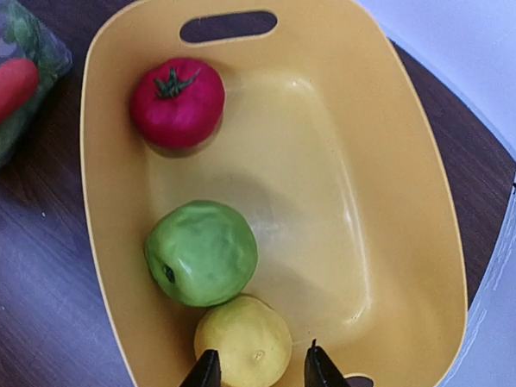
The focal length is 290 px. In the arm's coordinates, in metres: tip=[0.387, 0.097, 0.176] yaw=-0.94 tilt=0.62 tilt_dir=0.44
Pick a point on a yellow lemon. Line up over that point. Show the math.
Yellow lemon: pixel (249, 335)
Where the gripper would land: (244, 313)
Gap right in the picture ≈ 0.003 m
Gap up in the picture ≈ -0.015 m
Picture right, in the arm's axes = (cos(yaw), sin(yaw)) = (cos(-0.94), sin(-0.94)) = (0.590, -0.808)
Picture up, in the arm's axes = (-sin(yaw), cos(yaw)) = (0.808, 0.590)
Move = gap right × picture right + gap up × picture up = 0.003 × (0.590, -0.808) + (-0.015) × (0.808, 0.590) = (-0.010, -0.011) m
Goal = tip + move = (0.387, 0.097) + (-0.010, -0.011) = (0.377, 0.086) m
Length of the move = √((-0.010)² + (-0.011)²) = 0.015 m
Already lined up (within 0.02 m)? 0.015 < 0.02, so yes
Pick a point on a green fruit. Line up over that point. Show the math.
Green fruit: pixel (201, 253)
Where the gripper would land: (244, 313)
Gap right in the picture ≈ -0.027 m
Gap up in the picture ≈ 0.041 m
Picture right, in the arm's axes = (cos(yaw), sin(yaw)) = (cos(-0.94), sin(-0.94)) = (0.590, -0.808)
Picture up, in the arm's axes = (-sin(yaw), cos(yaw)) = (0.808, 0.590)
Move = gap right × picture right + gap up × picture up = -0.027 × (0.590, -0.808) + 0.041 × (0.808, 0.590) = (0.017, 0.046) m
Goal = tip + move = (0.387, 0.097) + (0.017, 0.046) = (0.404, 0.143) m
Length of the move = √(0.017² + 0.046²) = 0.049 m
Already lined up (within 0.02 m)? 0.049 ≥ 0.02, so no
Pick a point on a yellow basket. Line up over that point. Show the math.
Yellow basket: pixel (322, 152)
Where the gripper would land: (244, 313)
Gap right in the picture ≈ 0.080 m
Gap up in the picture ≈ 0.137 m
Picture right, in the arm's axes = (cos(yaw), sin(yaw)) = (cos(-0.94), sin(-0.94)) = (0.590, -0.808)
Picture up, in the arm's axes = (-sin(yaw), cos(yaw)) = (0.808, 0.590)
Move = gap right × picture right + gap up × picture up = 0.080 × (0.590, -0.808) + 0.137 × (0.808, 0.590) = (0.158, 0.016) m
Goal = tip + move = (0.387, 0.097) + (0.158, 0.016) = (0.545, 0.113) m
Length of the move = √(0.158² + 0.016²) = 0.159 m
Already lined up (within 0.02 m)? 0.159 ≥ 0.02, so no
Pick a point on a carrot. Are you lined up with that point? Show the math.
Carrot: pixel (19, 88)
Where the gripper would land: (244, 313)
Gap right in the picture ≈ -0.202 m
Gap up in the picture ≈ 0.175 m
Picture right, in the arm's axes = (cos(yaw), sin(yaw)) = (cos(-0.94), sin(-0.94)) = (0.590, -0.808)
Picture up, in the arm's axes = (-sin(yaw), cos(yaw)) = (0.808, 0.590)
Move = gap right × picture right + gap up × picture up = -0.202 × (0.590, -0.808) + 0.175 × (0.808, 0.590) = (0.022, 0.266) m
Goal = tip + move = (0.387, 0.097) + (0.022, 0.266) = (0.409, 0.363) m
Length of the move = √(0.022² + 0.266²) = 0.267 m
Lined up (within 0.02 m)? 0.267 ≥ 0.02, so no
